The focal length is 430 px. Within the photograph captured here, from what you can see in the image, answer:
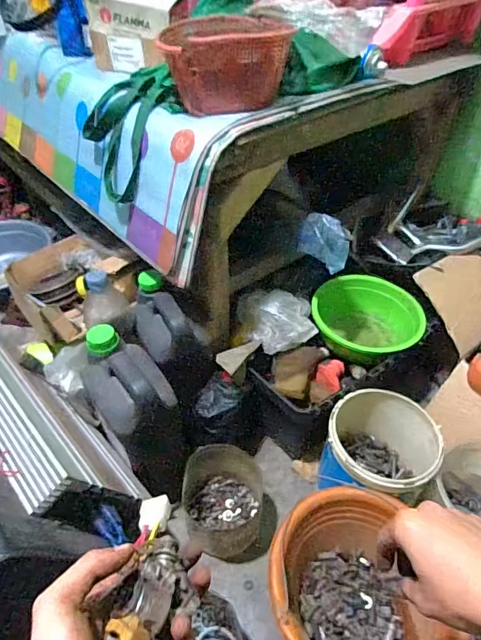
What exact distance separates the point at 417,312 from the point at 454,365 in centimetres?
12.6

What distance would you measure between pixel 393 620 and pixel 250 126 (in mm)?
749

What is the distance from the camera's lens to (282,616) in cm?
54.6

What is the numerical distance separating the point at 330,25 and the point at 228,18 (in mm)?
155

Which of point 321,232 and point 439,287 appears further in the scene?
point 439,287

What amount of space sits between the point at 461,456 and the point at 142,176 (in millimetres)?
746

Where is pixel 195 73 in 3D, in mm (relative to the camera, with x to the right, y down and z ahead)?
(-61, -340, 596)

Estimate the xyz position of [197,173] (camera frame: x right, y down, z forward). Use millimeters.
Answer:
(-60, -205, 608)

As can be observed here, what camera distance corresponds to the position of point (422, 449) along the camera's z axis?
811mm

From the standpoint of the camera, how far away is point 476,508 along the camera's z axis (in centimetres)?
77.7

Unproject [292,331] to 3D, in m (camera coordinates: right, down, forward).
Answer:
(0.096, 0.021, 0.797)

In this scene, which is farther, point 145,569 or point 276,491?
point 276,491

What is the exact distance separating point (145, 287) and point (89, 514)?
1.270 ft

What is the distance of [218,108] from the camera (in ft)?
2.067

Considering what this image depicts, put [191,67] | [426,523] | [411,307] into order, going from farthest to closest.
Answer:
[411,307] > [191,67] > [426,523]

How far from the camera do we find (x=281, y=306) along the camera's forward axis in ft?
2.662

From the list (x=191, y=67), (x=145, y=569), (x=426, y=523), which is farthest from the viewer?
(x=191, y=67)

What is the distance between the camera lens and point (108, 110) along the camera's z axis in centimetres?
71.3

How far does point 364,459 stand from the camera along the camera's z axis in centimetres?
81.8

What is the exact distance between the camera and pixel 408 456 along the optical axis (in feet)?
2.679

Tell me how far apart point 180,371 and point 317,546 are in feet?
1.200

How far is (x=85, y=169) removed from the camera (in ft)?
2.640

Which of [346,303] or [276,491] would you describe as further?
[346,303]
